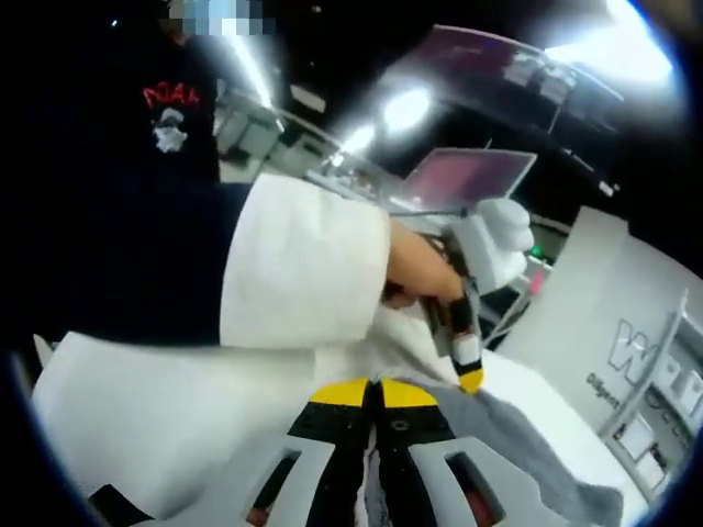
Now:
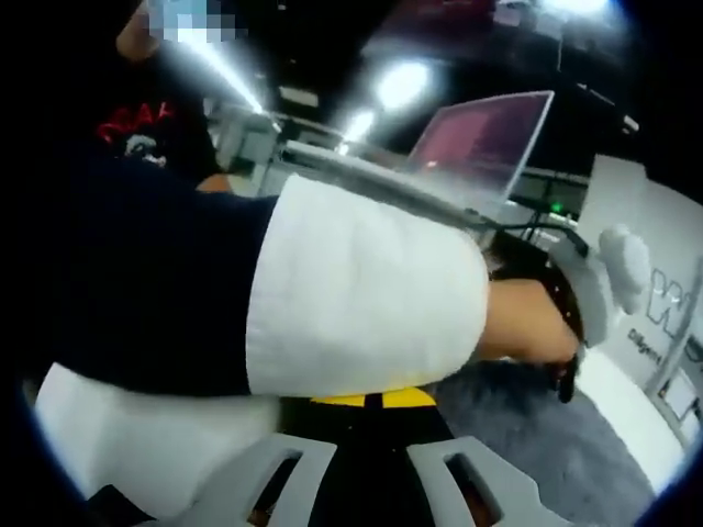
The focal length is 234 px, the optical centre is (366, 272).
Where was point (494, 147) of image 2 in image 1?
[473, 195]
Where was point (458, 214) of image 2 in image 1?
hidden
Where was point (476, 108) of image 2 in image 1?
[467, 155]
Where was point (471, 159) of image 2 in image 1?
[452, 201]
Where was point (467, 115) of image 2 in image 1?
[458, 160]
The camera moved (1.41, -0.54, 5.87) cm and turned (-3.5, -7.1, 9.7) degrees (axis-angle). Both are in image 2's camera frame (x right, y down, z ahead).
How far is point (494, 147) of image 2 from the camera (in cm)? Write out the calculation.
Match in image 1: (473, 195)
Lens distortion: too large to triangulate
Depth ≈ 26.9 cm
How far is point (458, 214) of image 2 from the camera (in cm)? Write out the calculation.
Match in image 1: hidden, so can't triangulate
Depth ≈ 23.0 cm
